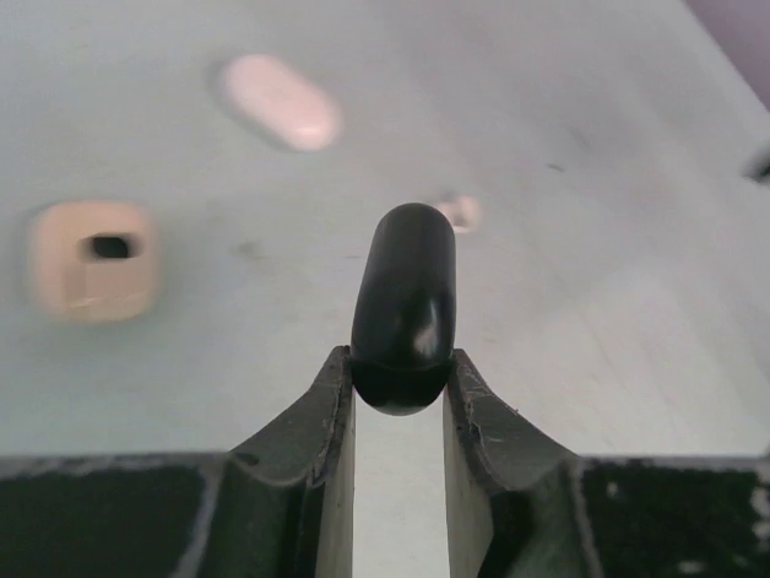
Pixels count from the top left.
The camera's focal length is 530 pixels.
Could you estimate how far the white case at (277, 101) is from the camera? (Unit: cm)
28.3 centimetres.
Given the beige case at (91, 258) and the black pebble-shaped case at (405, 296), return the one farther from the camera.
The beige case.
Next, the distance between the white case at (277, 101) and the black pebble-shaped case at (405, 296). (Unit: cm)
20.2 centimetres.
